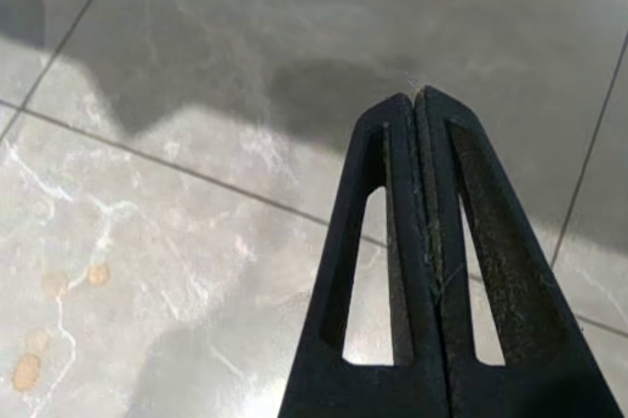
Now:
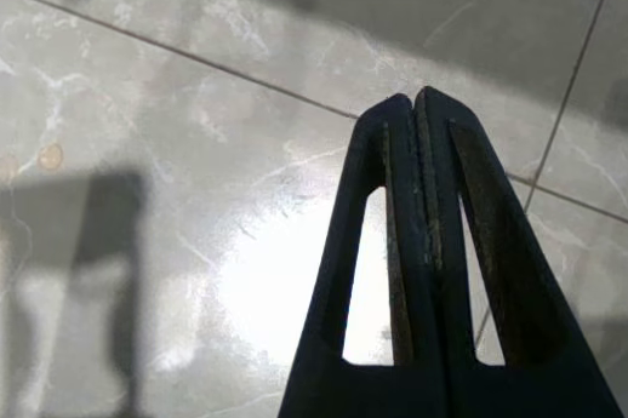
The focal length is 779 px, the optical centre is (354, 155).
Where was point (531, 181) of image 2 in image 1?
hidden
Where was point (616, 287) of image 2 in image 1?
[620, 398]
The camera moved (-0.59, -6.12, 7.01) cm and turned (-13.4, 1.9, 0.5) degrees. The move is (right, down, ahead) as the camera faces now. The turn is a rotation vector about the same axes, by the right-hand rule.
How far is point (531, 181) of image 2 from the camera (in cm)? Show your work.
In image 1: hidden, so can't triangulate
Estimated depth ≈ 65.0 cm
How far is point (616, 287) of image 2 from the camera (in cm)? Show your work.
In image 1: (620, 398)
Lens distortion: small
With the camera's turn undone = (620, 398) rotated by (13.4, -1.9, -0.5) degrees = (582, 205)
Disparity in y = 205 − 287 = -82 px
Pixels from centre = 205 − 155 = 50 px
Depth = (focal length × move down − pixels from centre × move ahead) / disparity = (779 × (-6.12) − 50 × 7.01) / (-82) = (-4767.48 − 350.5) / (-82) = -5117.98 / (-82) = 62.4 cm
